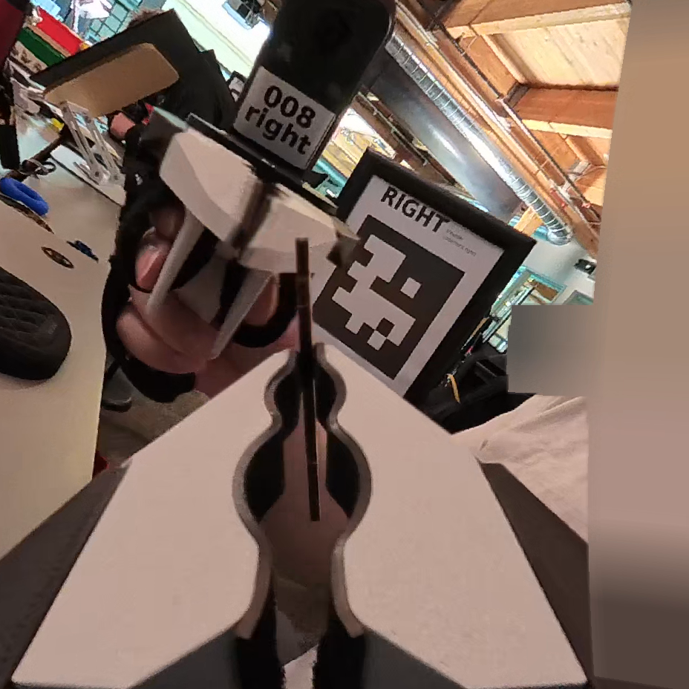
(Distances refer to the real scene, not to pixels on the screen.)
Measured point to point, point (x=304, y=348) and point (x=432, y=261) are 61.6 centimetres apart.
The distance between the lens and point (x=131, y=442) is 81.5 centimetres.
Between point (x=110, y=106) and point (x=21, y=425), the nearer to the camera turns out to be point (x=21, y=425).
Along the camera's viewing axis, point (x=304, y=348) is 13.2 centimetres out.
From the viewpoint of this photo, point (x=312, y=464) is 15.0 centimetres away.
The distance from the camera to point (x=304, y=347) is 13.2 centimetres.
The depth of point (x=432, y=261) is 73.2 centimetres.
